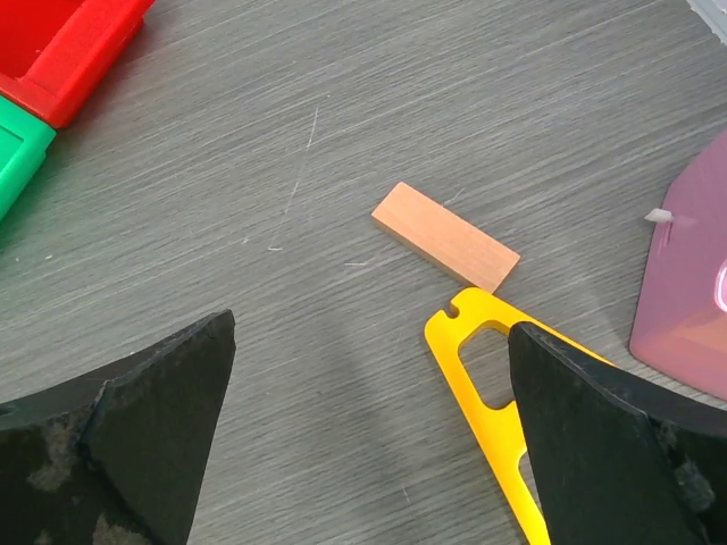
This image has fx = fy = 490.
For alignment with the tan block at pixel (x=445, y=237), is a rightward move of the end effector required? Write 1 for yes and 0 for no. 1
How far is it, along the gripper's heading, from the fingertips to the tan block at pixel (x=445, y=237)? 8.8cm
